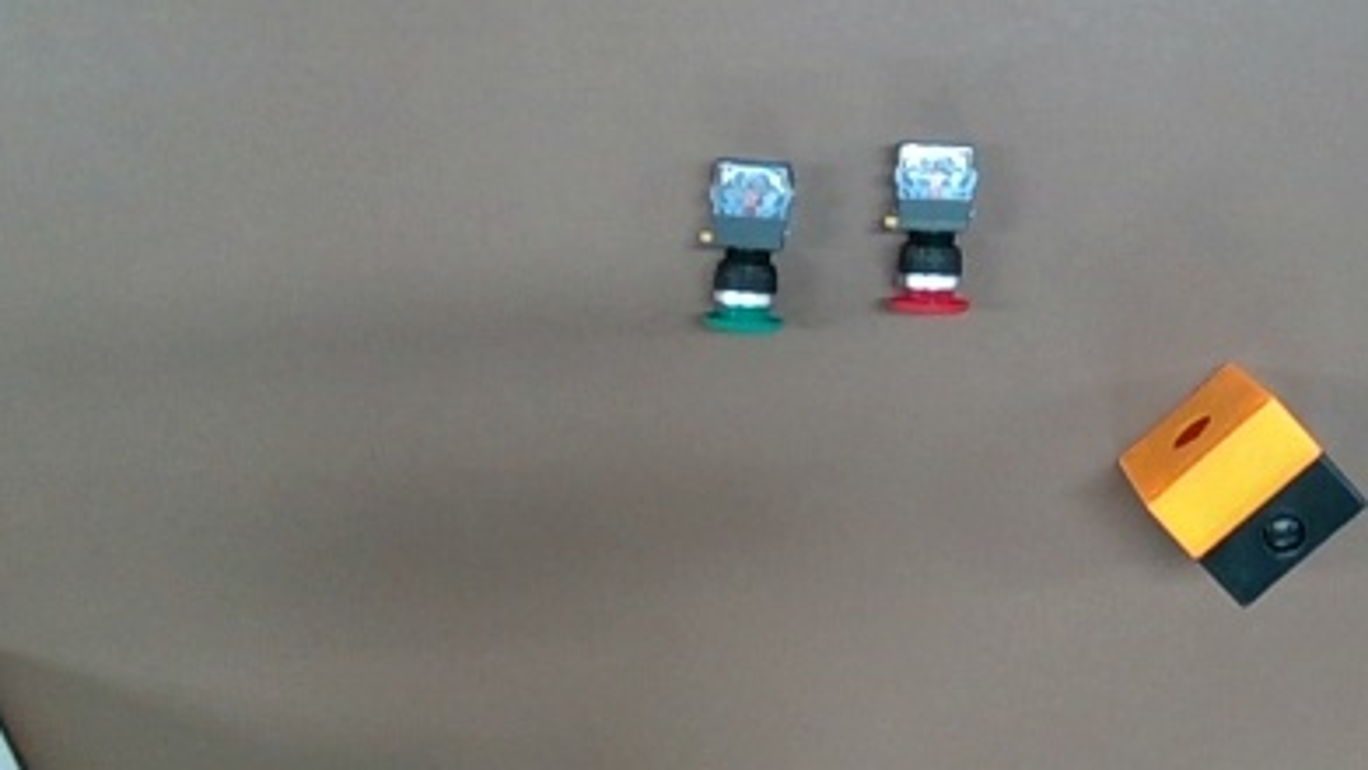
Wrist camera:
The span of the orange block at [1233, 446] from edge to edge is 70 millimetres.
